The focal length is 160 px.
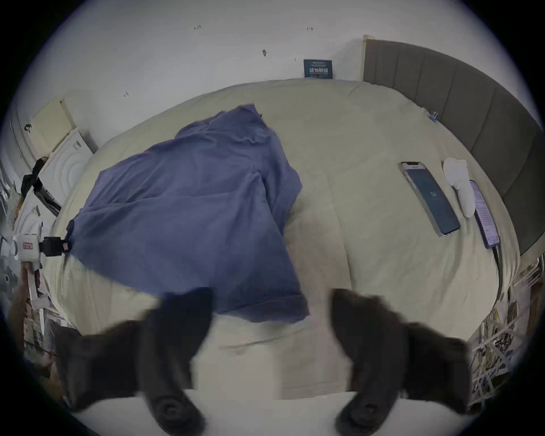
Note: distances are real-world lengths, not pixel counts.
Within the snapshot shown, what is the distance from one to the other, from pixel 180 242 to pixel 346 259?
8.78 inches

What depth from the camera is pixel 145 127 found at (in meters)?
0.555

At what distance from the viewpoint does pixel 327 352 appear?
0.366 feet

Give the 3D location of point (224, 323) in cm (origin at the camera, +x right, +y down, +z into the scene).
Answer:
(-5.0, 10.9, 14.0)

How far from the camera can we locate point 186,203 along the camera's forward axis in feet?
0.702

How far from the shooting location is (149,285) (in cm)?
18.7

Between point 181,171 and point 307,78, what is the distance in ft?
2.958

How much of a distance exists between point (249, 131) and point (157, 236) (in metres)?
0.246

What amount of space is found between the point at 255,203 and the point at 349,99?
47.2 cm

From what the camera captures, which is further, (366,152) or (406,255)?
(366,152)

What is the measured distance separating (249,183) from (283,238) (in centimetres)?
8.9

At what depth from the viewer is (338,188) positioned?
20.2 cm

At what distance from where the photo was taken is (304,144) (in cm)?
25.7

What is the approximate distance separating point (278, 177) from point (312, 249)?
0.101 m

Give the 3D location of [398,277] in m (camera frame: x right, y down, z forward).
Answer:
(0.138, 0.065, 0.135)

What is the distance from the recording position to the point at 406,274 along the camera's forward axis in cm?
13.4

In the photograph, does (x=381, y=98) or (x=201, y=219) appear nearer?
(x=201, y=219)

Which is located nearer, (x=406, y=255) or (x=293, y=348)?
(x=293, y=348)

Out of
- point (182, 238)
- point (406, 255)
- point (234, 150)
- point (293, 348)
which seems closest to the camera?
point (293, 348)

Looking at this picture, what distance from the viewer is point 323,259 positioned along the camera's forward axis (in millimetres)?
158

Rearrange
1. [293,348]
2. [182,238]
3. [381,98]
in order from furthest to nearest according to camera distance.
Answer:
[381,98]
[182,238]
[293,348]

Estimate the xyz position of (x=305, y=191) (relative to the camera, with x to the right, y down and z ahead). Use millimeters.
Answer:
(42, -35, 204)

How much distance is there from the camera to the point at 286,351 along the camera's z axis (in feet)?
0.389
